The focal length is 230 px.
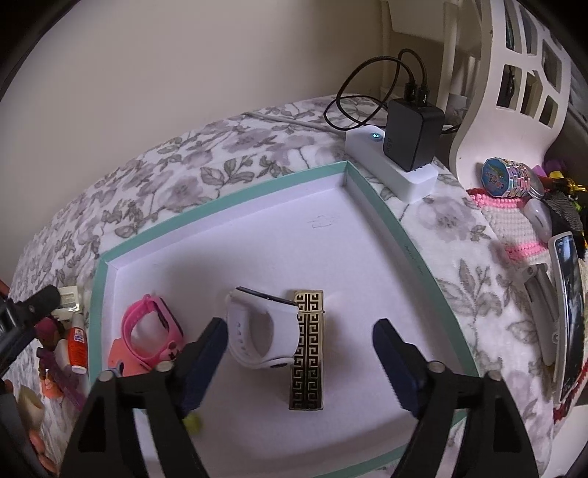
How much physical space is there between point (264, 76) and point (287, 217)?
1.146 feet

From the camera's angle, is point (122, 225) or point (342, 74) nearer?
point (122, 225)

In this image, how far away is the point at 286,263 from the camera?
0.18 meters

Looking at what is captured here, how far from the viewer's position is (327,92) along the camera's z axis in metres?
0.39

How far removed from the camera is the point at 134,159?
1.169 feet

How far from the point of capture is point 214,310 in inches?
6.62

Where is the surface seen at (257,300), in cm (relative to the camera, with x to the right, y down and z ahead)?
(-2.3, 2.2, 12.2)

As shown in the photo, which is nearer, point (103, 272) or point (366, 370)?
point (366, 370)

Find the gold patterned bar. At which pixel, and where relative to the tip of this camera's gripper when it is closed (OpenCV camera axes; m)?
(308,349), offset (0.005, 0.019, 0.002)

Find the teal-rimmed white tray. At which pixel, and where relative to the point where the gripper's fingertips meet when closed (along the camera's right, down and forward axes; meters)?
(379,200), offset (0.066, -0.085, 0.045)

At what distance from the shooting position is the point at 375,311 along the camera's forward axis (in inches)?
6.05

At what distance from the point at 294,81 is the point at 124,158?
15.95 inches

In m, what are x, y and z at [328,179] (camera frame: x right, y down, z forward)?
(0.030, -0.078, 0.210)

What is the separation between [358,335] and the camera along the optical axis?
147 millimetres

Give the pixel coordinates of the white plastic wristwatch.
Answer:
(262, 331)

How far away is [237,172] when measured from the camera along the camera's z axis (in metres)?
0.26

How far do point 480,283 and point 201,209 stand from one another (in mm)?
263

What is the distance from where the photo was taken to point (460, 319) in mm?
140

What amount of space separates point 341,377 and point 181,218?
192mm

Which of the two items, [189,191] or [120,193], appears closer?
[189,191]
